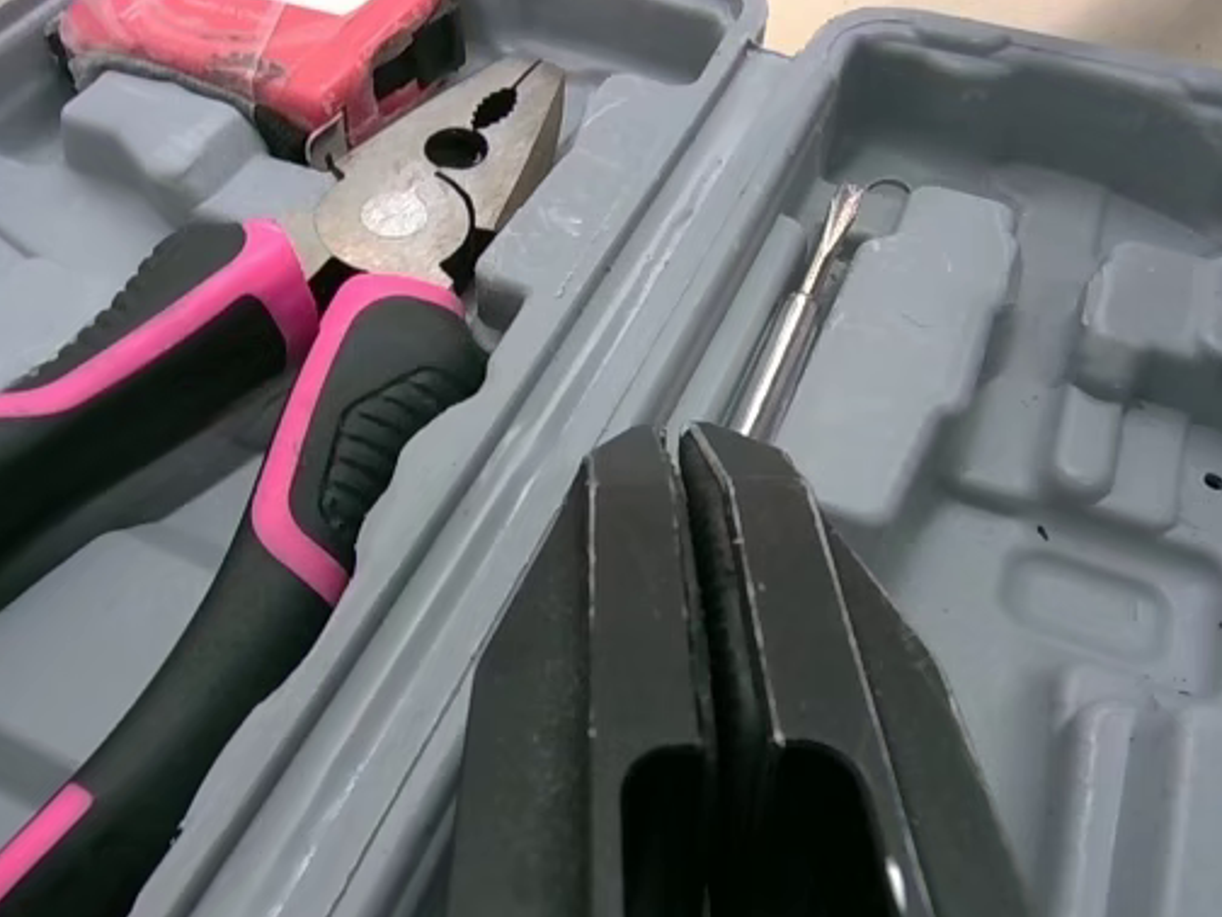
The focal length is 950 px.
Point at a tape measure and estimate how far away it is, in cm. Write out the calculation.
Pixel: (318, 25)
Edge pixels: (54, 44), (461, 44)
Span in pixels = 461 - 54 = 407 px
Real span ≈ 6.4 cm
Depth = focal length * real span / span in pixels = 950 * 6.4 / 407 = 14.9 cm
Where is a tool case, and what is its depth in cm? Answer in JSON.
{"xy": [1099, 418], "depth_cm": 12.3}
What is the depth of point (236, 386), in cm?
11.9
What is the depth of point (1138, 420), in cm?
12.3
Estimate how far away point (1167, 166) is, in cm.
14.1
